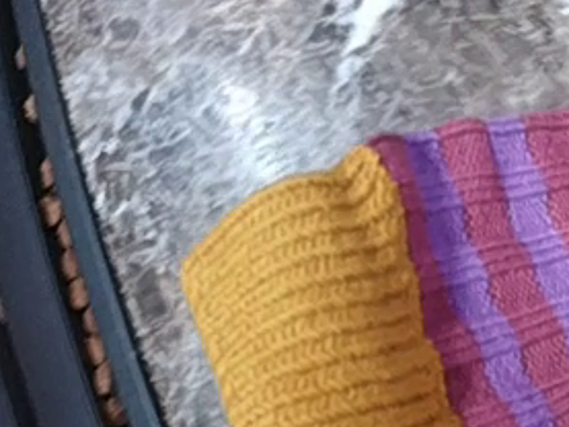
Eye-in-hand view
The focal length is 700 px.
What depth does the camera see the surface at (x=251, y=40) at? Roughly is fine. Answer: approximately 17 cm
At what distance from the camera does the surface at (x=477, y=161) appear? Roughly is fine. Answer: approximately 13 cm
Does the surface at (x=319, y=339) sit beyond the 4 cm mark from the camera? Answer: yes
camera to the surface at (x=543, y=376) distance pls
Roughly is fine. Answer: approximately 12 cm
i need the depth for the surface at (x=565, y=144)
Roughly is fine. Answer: approximately 13 cm
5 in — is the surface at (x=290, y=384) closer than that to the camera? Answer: yes
